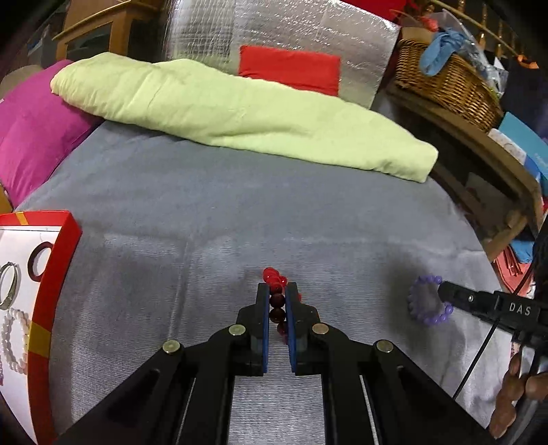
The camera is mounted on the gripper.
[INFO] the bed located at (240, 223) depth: 21.8 centimetres
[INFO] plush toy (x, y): Not in this picture
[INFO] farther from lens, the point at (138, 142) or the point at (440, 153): The point at (440, 153)
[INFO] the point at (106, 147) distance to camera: 27.0 centimetres
